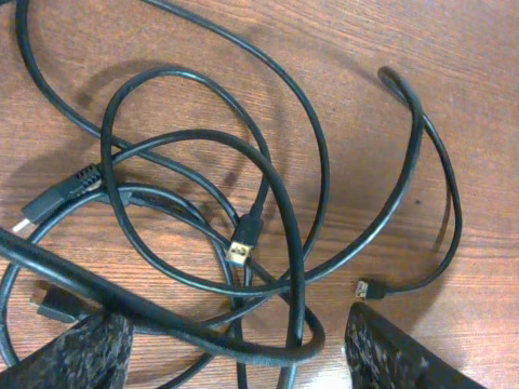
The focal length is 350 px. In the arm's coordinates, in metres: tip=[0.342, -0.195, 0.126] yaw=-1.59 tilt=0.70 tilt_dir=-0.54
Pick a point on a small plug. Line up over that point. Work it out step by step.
Small plug: at (249, 228)
Where the gripper would land: (164, 277)
Error right in the image ≈ 0.052 m
Error up in the image ≈ 0.030 m
Image right, in the arm's axes = (cos(yaw), sin(yaw)) = (cos(-1.59), sin(-1.59)) = (-0.019, -1.000)
Image up, in the arm's axes = (-sin(yaw), cos(yaw)) = (1.000, -0.019)
Move = error right × image right + error up × image up = 0.052 × (-0.019, -1.000) + 0.030 × (1.000, -0.019) = (0.029, -0.053) m
Goal = tip + move = (0.342, -0.195) + (0.029, -0.053) = (0.371, -0.248) m
Distance to move = √(0.029² + (-0.053)²) = 0.060 m
Already lined up (within 0.02 m)? 0.060 ≥ 0.02, so no
